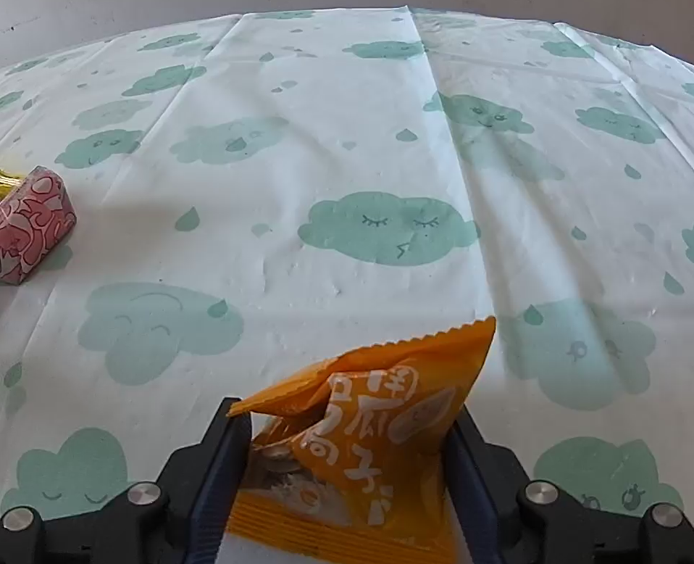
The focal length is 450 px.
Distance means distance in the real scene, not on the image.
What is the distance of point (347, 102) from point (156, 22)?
1.068 metres

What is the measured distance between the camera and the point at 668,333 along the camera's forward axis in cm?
14.2

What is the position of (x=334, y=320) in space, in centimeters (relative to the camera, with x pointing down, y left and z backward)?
(1.3, 0.4, -15.2)

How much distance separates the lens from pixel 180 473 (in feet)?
0.259

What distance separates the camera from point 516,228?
181mm

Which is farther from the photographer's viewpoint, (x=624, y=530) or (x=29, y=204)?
(x=29, y=204)

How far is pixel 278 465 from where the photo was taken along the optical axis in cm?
9.9

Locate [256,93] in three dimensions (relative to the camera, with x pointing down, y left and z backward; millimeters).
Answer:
(-126, 60, -273)

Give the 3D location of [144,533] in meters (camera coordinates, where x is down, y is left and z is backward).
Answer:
(0.044, 0.035, -0.063)

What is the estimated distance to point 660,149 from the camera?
0.759 feet

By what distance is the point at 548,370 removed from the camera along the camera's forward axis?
136mm

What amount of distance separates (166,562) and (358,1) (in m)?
1.143

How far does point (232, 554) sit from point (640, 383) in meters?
0.142

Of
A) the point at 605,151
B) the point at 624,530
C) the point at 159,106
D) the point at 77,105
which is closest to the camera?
the point at 624,530

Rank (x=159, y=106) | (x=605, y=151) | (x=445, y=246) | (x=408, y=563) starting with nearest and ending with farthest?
(x=408, y=563) < (x=445, y=246) < (x=605, y=151) < (x=159, y=106)

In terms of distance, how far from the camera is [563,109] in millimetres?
257

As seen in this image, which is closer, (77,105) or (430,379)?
(430,379)

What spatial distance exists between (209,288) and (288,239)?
3.8cm

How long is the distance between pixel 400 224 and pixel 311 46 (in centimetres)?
23.3

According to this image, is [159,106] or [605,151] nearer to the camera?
[605,151]

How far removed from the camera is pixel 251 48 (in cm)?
33.6

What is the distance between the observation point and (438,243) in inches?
6.90

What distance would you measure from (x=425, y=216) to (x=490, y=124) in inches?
3.82
